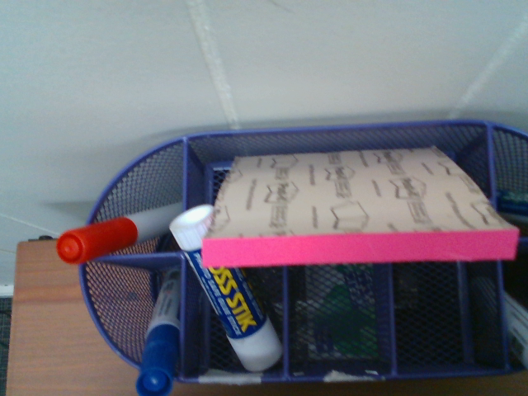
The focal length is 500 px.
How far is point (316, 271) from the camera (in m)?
0.276
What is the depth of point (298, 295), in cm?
27.4
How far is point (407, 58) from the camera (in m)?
0.171
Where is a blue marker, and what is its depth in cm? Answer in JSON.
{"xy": [161, 363], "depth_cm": 18.8}
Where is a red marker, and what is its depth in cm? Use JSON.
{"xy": [97, 240], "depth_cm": 20.1}
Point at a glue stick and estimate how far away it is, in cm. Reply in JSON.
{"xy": [229, 298], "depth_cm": 21.0}
